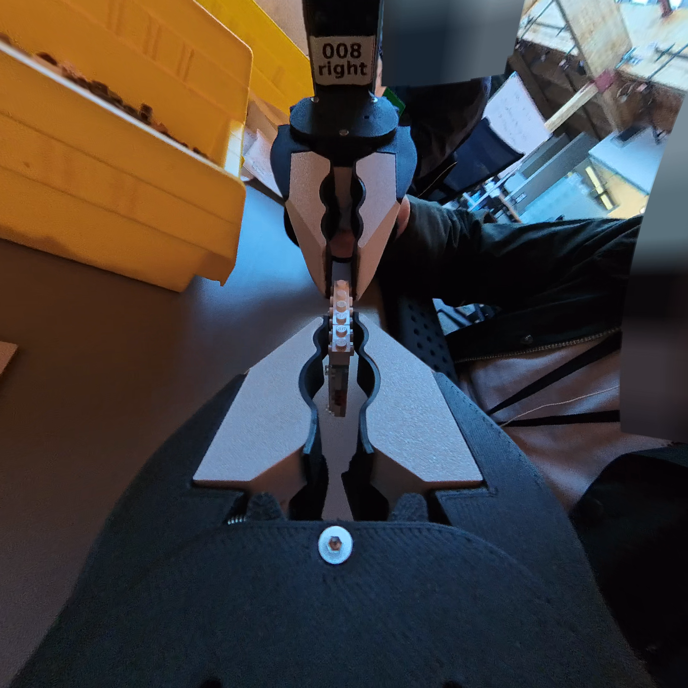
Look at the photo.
[request] For this image, is the surface at column 367, row 205 less than 34 cm away from the camera? Answer yes or no.
[reply] yes
[request] Please determine how far apart the surface at column 187, row 157 and the surface at column 399, row 359 are.
[reply] 12.1 cm
[request] Which one is more distant from the lens: the surface at column 59, row 215 or the surface at column 399, row 359?
[reply] the surface at column 59, row 215
[request] Need depth of the surface at column 187, row 157 from the camera.
[reply] 12.2 cm
[request] Along the viewing direction, how far away is the surface at column 6, row 441?
[reply] 11.7 cm
[request] the depth at the surface at column 94, row 498?
[reply] 12.4 cm
[request] How far from the camera would you say the surface at column 71, row 555 is?
[reply] 11.2 cm
